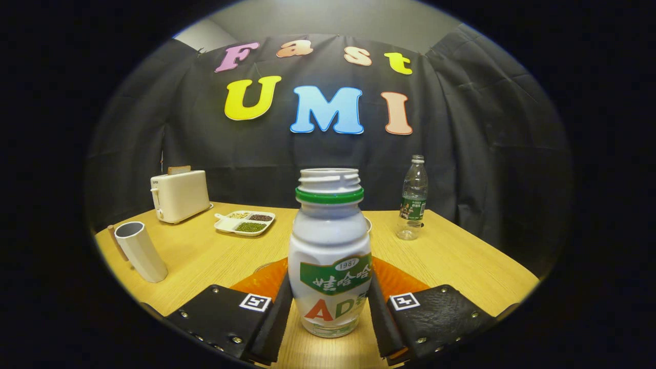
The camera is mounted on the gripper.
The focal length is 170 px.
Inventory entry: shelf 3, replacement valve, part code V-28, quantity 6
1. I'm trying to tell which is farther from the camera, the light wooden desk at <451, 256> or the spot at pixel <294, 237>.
The light wooden desk at <451, 256>
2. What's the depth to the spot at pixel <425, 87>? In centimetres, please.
71.2 centimetres
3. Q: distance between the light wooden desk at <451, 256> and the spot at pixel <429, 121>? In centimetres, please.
81.8 centimetres
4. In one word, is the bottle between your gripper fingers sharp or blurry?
Sharp
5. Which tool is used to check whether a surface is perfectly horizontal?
A spirit level
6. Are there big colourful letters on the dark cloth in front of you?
Yes, there are.
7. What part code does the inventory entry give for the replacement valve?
V-28
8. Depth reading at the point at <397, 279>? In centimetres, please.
9.4 centimetres
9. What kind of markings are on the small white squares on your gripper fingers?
Black-and-white square tag patterns
